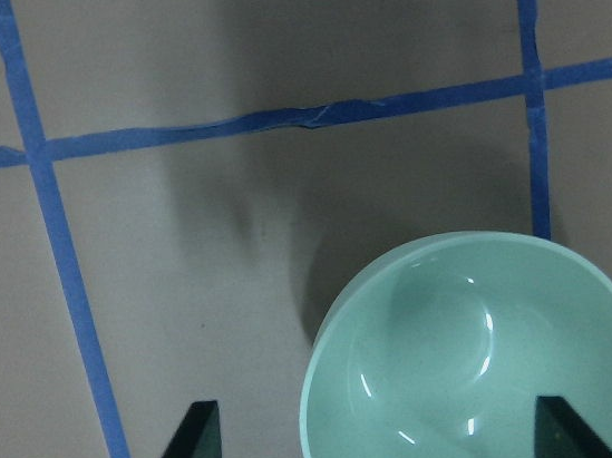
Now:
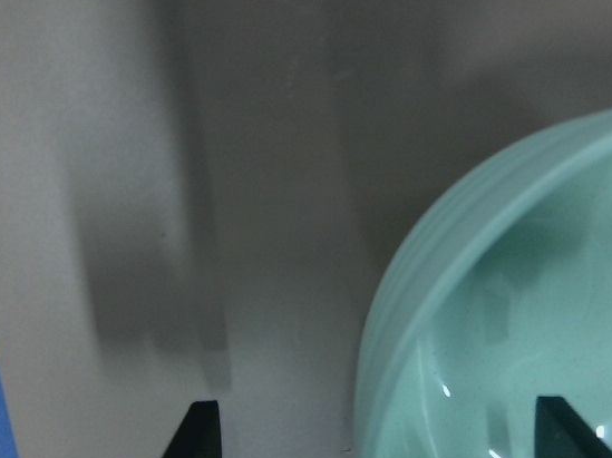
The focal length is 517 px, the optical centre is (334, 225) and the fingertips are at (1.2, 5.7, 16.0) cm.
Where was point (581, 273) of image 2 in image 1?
[437, 316]
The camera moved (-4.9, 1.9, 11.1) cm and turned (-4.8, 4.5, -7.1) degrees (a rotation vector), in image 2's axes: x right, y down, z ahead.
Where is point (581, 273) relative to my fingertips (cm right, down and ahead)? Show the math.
In image 1: (437, 316)
Lens distortion: small
Corrected for the turn = (437, 316) rotated by (4.8, -4.5, 7.1) degrees = (385, 280)
Parallax in x = 385 - 581 = -196 px
Pixels from centre = 385 - 334 = 51 px
Depth = (focal length * move right - pixels from centre * move ahead) / parallax = (517 * (-4.9) - 51 * 11.1) / (-196) = (-2533.3 - 566.1) / (-196) = -3099.4 / (-196) = 15.8 cm
Right of the camera = (x - centre x) * depth / focal length = (581 - 334) * 15.8 / 517 = 7.5 cm
Down from the camera = (y - centre y) * depth / focal length = (273 - 225) * 15.8 / 517 = 1.5 cm
From the fingertips = (right, down, depth) - fingertips = (7.5, 1.5, 15.8) - (1.2, 5.7, 16.0) = (6.3, -4.2, -0.2) cm
Between the fingers? no
